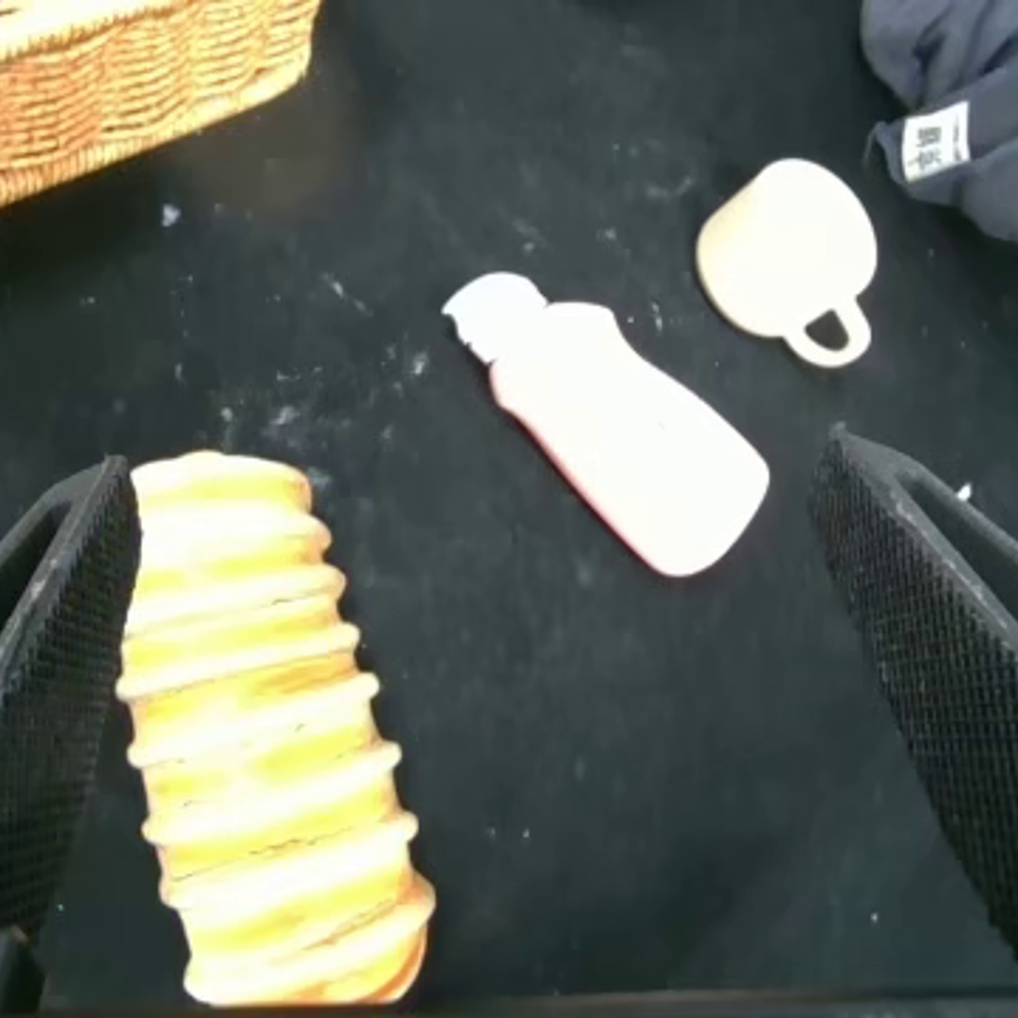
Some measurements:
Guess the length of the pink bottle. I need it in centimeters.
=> 11.6 cm
